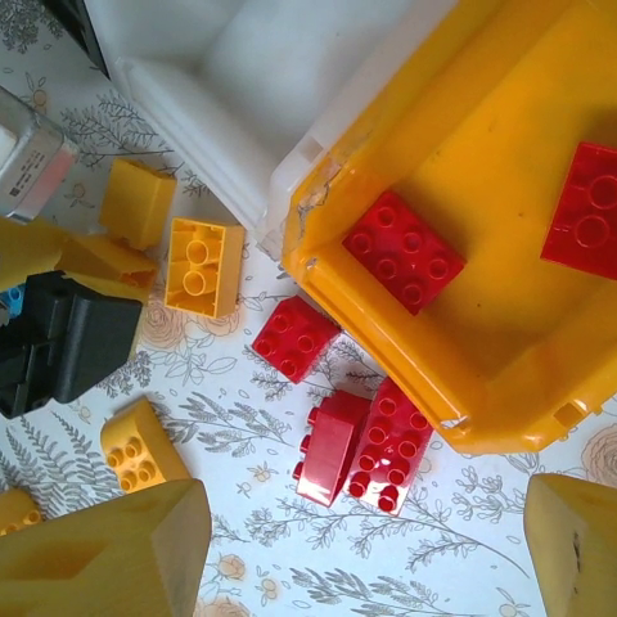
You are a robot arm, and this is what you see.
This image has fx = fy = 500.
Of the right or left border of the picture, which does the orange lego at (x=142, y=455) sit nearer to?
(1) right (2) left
(2)
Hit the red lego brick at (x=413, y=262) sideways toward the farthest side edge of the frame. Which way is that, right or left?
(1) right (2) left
(2)
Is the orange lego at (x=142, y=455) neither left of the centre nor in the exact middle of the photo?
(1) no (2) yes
(1)
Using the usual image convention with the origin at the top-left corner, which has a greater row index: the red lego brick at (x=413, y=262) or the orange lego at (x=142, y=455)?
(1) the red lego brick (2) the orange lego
(2)
